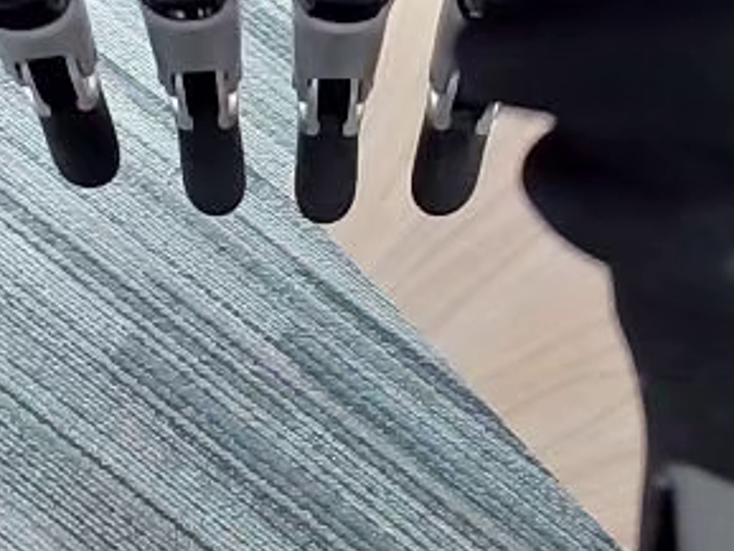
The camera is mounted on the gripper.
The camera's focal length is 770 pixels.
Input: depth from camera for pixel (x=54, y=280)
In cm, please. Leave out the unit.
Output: 47.3
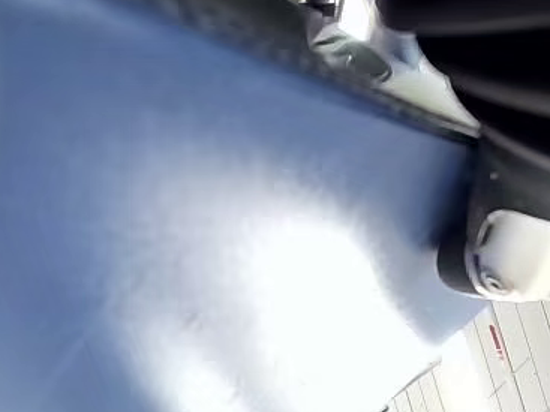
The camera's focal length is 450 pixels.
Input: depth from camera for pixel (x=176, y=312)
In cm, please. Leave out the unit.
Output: 7.8
